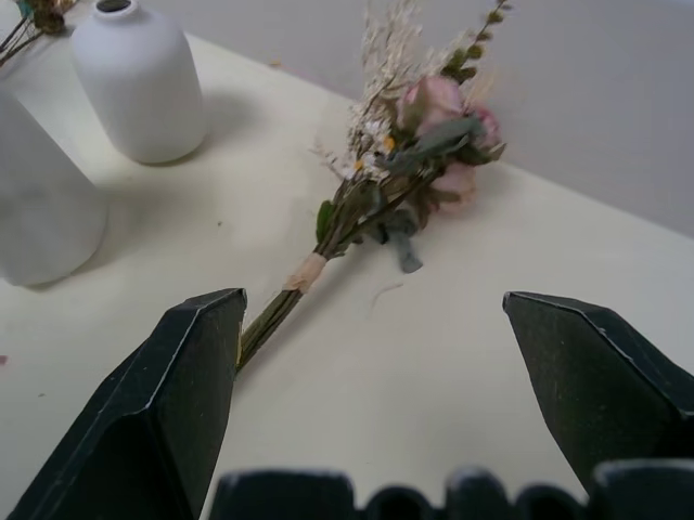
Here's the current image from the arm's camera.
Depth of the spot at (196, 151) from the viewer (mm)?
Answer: 313
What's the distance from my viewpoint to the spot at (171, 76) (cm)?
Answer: 27.6
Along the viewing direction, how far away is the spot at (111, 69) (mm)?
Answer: 250
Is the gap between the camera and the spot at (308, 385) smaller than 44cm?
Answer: yes
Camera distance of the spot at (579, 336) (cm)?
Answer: 7.5
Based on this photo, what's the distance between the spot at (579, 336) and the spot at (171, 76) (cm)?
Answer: 28.4
